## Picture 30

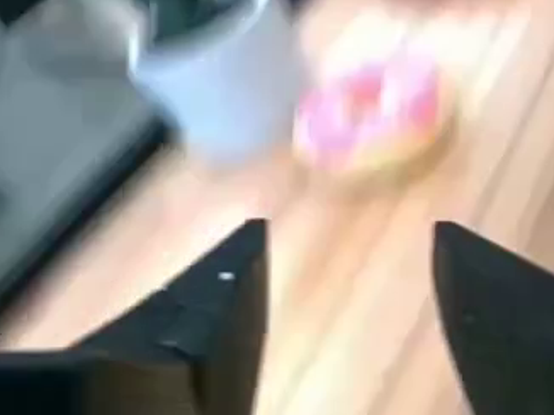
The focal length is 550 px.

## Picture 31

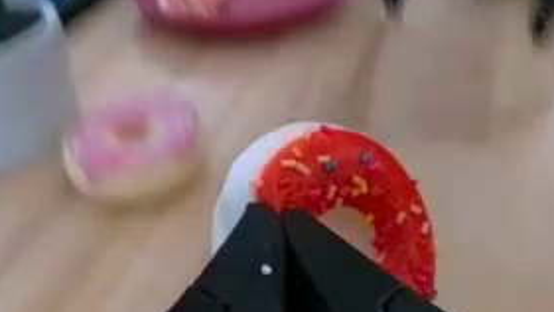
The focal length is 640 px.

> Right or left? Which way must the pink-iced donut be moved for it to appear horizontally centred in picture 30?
Left.
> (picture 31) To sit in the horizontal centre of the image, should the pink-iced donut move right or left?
Right.
